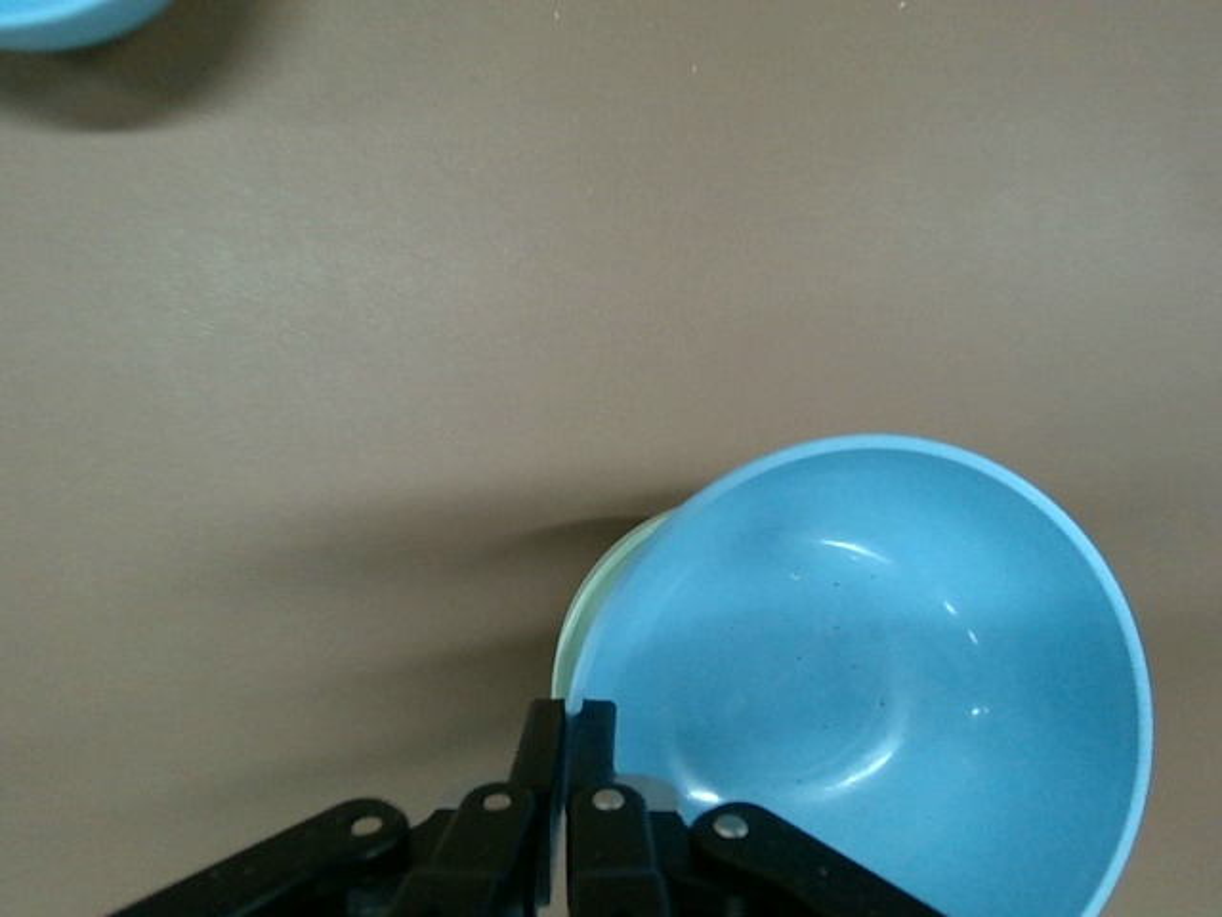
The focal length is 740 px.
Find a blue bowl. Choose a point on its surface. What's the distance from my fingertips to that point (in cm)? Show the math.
Where the fingertips would meet: pixel (570, 746), depth ≈ 16.4 cm
Blue bowl: pixel (867, 640), depth ≈ 19.6 cm
Forward = object depth - fingertip depth = 19.6 - 16.4 = 3.2 cm
Right of the fingertips ≈ 7.7 cm
Down from the fingertips ≈ -1.6 cm
Total distance = √(forward² + right² + down²) = √(3.2² + 7.7² + (-1.6)²) = 8.5 cm
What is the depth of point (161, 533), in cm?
26.1
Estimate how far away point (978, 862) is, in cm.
18.0
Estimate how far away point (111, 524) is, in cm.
25.7
